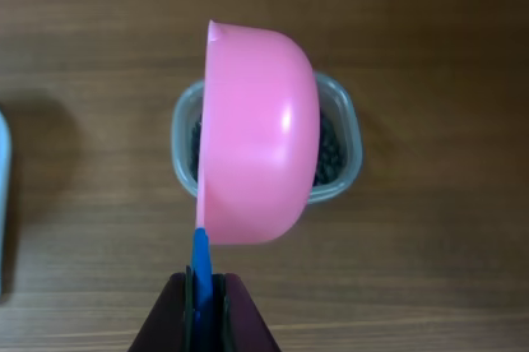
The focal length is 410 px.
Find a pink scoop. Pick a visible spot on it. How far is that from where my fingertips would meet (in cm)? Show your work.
Where the fingertips would meet: at (205, 293), depth ≈ 9.5 cm
Pink scoop: at (259, 106), depth ≈ 10.6 cm
Ahead = object depth - fingertip depth = 10.6 - 9.5 = 1.1 cm
Right of the fingertips ≈ 1.4 cm
Down from the fingertips ≈ -4.4 cm
Distance = √(ahead² + right² + down²) = √(1.1² + 1.4² + (-4.4)²) = 4.7 cm
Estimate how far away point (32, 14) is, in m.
0.491
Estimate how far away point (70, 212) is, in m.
0.410
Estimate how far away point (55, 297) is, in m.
0.383
